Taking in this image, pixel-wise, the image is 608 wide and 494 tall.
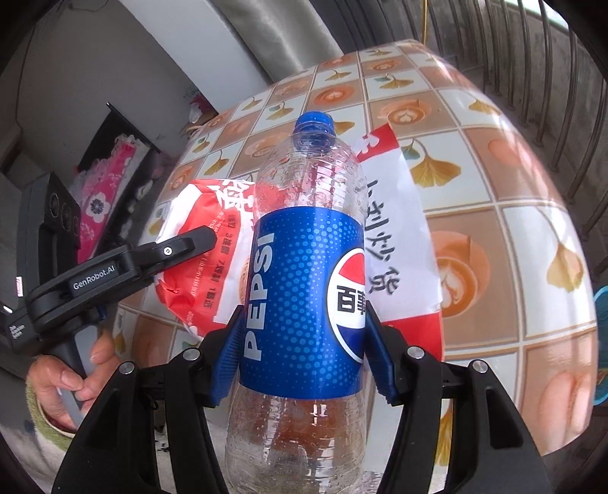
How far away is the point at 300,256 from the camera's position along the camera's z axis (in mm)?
94

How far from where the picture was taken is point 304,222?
0.322 ft

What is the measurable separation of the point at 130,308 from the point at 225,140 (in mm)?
331

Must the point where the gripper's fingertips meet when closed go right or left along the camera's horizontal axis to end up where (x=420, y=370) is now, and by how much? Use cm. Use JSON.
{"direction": "right", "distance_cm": 3.9}

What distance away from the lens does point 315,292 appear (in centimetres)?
8.9

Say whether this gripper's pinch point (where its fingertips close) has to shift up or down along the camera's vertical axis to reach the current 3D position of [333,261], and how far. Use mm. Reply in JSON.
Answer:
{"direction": "up", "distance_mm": 32}

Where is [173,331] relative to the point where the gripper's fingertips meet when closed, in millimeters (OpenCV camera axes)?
(-143, 52, 89)

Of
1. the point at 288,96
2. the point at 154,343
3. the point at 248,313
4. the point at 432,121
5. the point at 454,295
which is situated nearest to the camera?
the point at 248,313

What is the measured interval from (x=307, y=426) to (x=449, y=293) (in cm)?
11.1

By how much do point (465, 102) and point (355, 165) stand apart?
21.9 cm

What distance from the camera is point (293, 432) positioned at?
6.9 cm

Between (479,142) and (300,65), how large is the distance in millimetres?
753

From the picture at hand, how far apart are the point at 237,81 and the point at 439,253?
3.244 ft

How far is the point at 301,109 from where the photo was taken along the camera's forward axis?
0.317 m

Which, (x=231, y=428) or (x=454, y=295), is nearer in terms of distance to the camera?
(x=231, y=428)

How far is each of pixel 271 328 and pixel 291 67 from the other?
873 millimetres

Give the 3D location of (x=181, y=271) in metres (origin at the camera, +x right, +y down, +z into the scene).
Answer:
(-0.086, 0.015, 0.149)

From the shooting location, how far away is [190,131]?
105.4cm

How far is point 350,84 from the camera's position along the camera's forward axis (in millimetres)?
304

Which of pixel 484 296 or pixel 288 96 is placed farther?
pixel 288 96

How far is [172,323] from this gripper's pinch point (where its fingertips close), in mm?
179

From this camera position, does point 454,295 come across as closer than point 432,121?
Yes

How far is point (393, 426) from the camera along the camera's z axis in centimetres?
10.1

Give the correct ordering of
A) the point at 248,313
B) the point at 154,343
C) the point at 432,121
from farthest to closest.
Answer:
1. the point at 154,343
2. the point at 432,121
3. the point at 248,313

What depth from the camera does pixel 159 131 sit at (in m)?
1.678

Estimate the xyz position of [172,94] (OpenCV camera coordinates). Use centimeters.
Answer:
(-101.6, -122.7, 131.7)

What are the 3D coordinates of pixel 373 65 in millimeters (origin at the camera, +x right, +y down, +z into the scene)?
(132, -342, 317)
